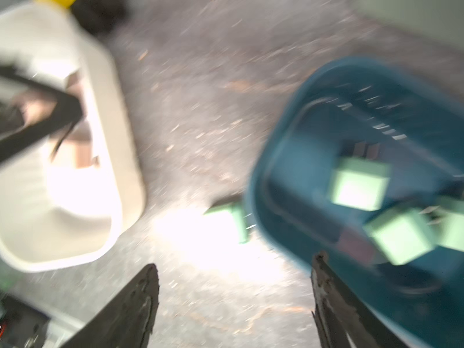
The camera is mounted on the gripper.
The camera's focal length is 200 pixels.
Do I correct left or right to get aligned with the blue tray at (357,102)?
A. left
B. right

B

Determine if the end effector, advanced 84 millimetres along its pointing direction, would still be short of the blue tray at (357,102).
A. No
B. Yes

B

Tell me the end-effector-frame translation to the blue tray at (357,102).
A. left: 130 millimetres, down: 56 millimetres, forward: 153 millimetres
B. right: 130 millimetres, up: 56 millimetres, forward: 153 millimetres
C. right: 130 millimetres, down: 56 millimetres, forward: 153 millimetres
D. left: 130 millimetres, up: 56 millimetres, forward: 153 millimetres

B

